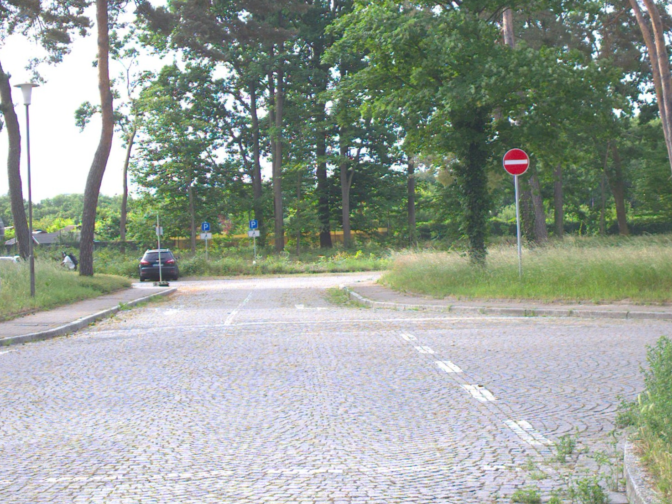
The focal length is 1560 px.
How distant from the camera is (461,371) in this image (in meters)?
17.3

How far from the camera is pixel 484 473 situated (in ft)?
32.8

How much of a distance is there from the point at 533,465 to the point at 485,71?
1087 inches

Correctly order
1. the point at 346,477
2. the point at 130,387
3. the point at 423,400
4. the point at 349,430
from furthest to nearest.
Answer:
the point at 130,387, the point at 423,400, the point at 349,430, the point at 346,477

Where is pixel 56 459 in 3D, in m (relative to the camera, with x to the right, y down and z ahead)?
(-1.97, 1.45, 10.96)

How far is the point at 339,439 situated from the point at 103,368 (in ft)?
25.5

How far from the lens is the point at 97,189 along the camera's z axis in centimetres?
5572

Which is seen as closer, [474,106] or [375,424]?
[375,424]

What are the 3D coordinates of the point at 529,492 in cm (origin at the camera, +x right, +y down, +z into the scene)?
(116, 142, 935)

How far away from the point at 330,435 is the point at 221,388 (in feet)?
13.8

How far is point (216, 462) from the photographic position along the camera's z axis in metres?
10.6

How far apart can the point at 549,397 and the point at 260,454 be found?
4136mm

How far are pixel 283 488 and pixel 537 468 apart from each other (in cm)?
173

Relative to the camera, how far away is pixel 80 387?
16630mm

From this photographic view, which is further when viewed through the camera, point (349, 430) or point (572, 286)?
point (572, 286)

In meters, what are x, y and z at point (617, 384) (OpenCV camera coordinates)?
(2.77, 1.30, 15.48)

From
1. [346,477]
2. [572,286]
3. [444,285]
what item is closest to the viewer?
[346,477]

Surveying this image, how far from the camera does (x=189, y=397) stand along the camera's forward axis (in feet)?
49.6

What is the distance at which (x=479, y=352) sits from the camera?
20.1 m

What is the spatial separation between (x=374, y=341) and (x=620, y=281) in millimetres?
10684

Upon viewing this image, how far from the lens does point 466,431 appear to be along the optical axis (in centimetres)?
1206

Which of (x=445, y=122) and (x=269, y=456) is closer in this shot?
(x=269, y=456)

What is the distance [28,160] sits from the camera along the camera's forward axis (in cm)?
6138
